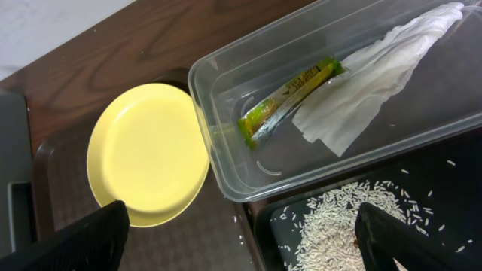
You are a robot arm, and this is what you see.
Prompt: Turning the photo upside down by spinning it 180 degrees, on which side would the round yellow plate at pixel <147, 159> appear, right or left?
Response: right

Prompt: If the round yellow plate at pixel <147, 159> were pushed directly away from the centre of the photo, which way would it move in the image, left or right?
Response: left

